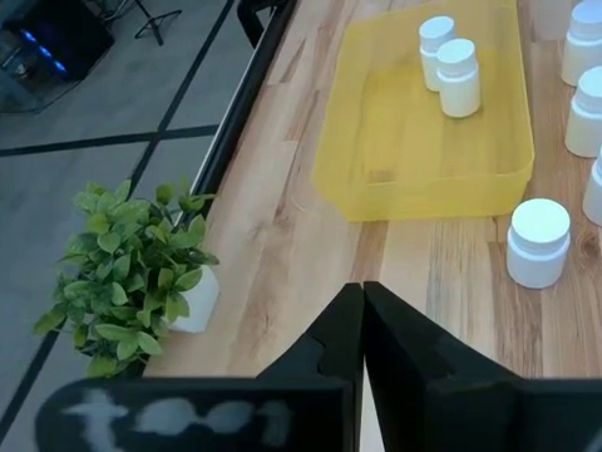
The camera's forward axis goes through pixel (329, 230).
Determine the 3D coordinates of the small plant in the camera frame, defined as x forward, y right, z up, and express them in centimeters.
[31.7, -15.0, -2.1]
